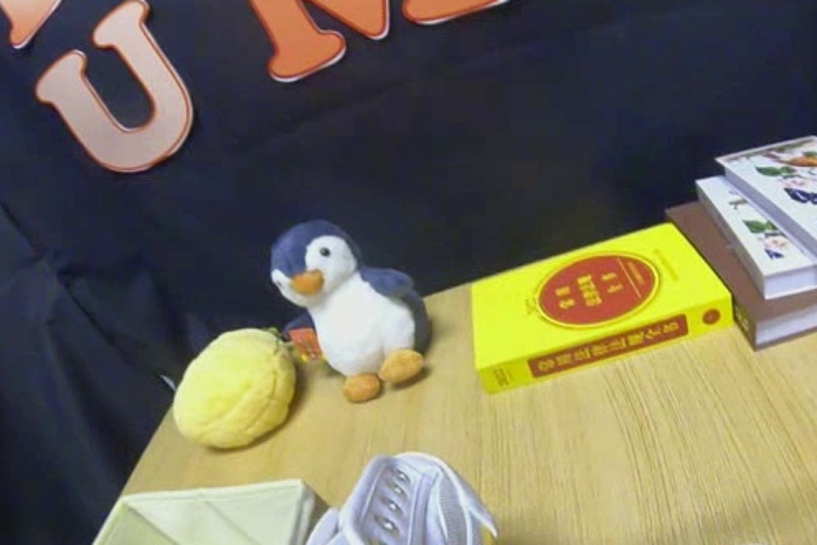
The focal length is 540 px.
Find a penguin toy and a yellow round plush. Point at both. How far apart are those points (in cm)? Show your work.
Penguin toy: pixel (355, 308), depth ≈ 58.6 cm
Yellow round plush: pixel (235, 388), depth ≈ 60.3 cm
Offset in the image plane ≈ 17.5 cm
Depth offset = 60.3 - 58.6 = 1.7 cm
Straight-line distance = √(offset in the image plane² + depth offset²) = √(17.5² + 1.7²) = 17.6 cm
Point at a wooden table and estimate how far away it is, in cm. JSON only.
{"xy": [811, 468], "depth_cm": 29.9}
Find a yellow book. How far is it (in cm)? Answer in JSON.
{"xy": [595, 306], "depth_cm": 50.9}
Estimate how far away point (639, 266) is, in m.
0.53
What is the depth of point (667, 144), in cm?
61.4
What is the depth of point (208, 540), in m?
0.38
